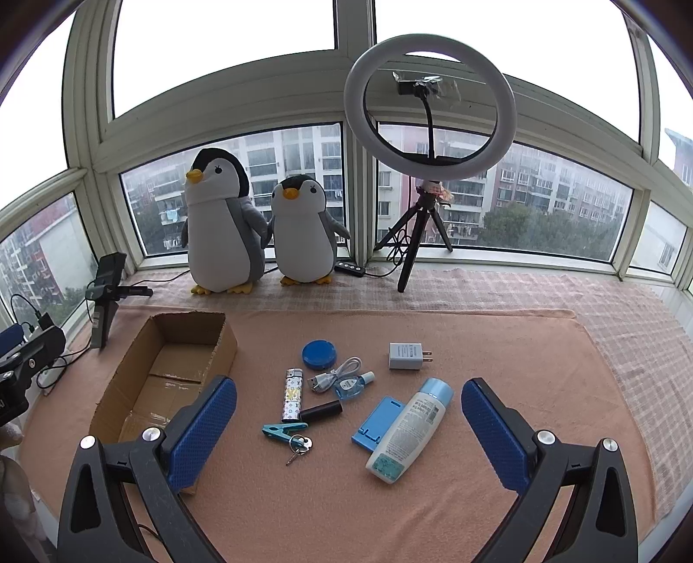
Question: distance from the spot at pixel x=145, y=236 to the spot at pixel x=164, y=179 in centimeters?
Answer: About 20.9 cm.

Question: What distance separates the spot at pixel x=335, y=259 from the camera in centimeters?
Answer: About 54.1 cm.

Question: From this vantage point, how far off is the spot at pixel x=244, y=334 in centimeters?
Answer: About 43.2 cm.

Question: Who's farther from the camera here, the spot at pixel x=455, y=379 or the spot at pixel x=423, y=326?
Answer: The spot at pixel x=423, y=326.

